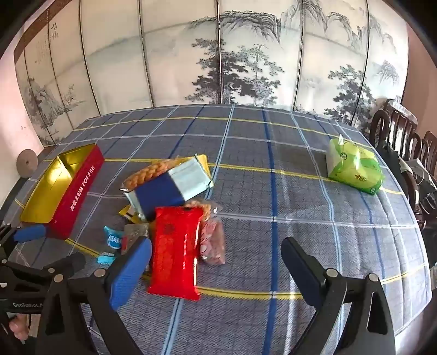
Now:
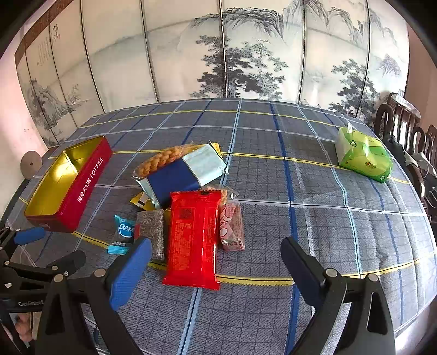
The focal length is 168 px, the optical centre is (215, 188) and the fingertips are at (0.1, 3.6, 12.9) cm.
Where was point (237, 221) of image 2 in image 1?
[217, 238]
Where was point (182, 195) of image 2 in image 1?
[166, 210]
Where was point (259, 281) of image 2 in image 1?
[237, 294]
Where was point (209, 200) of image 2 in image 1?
[191, 216]
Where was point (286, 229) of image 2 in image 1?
[267, 245]
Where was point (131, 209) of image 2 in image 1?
[119, 220]
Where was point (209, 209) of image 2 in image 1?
[191, 225]
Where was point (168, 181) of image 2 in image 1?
[153, 195]
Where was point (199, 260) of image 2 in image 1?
[180, 273]
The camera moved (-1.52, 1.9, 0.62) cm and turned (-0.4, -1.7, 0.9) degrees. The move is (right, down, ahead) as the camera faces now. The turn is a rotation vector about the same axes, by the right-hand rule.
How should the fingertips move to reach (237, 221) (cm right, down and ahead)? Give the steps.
Match in image 1: (217, 238)
Lens distortion: small
With the camera's turn undone = (217, 238) rotated by (0.4, 1.7, -0.9) degrees = (223, 237)
Disparity in y = 237 - 221 = 16 px
Pixels from centre = 237 - 188 = 49 px
Depth = (focal length * move down - pixels from centre * move ahead) / disparity = (168 * 1.9 - 49 * 0.62) / 16 = (319.2 - 30.38) / 16 = 288.82 / 16 = 18.1 cm
Right of the camera = (x - centre x) * depth / focal length = (237 - 215) * 18.1 / 168 = 2.4 cm
Down from the camera = (y - centre y) * depth / focal length = (221 - 188) * 18.1 / 168 = 3.6 cm
Offset = (right, down, depth) - fingertips = (2.4, 3.6, 18.1) - (0.1, 3.6, 12.9) = (2.3, 0.0, 5.2) cm
Between the fingers? no
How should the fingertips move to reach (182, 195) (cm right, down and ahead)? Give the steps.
Match in image 1: (166, 210)
Lens distortion: too large to triangulate
Estimated depth ≈ 19.8 cm
Right of the camera = (x - centre x) * depth / focal length = (182 - 215) * 19.8 / 168 = -3.9 cm
Down from the camera = (y - centre y) * depth / focal length = (195 - 188) * 19.8 / 168 = 0.8 cm
Offset = (right, down, depth) - fingertips = (-3.9, 0.8, 19.8) - (0.1, 3.6, 12.9) = (-4.0, -2.8, 6.9) cm
Between the fingers? no
